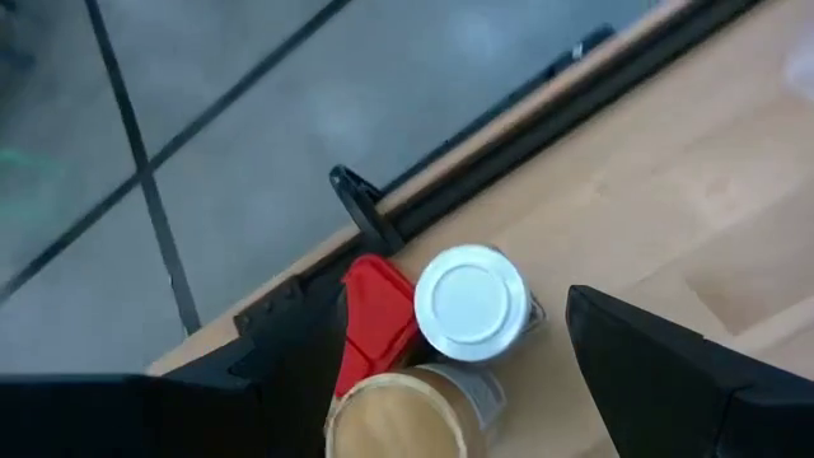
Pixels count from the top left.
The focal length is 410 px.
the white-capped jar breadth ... 4.4 cm.
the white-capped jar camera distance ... 15.7 cm.
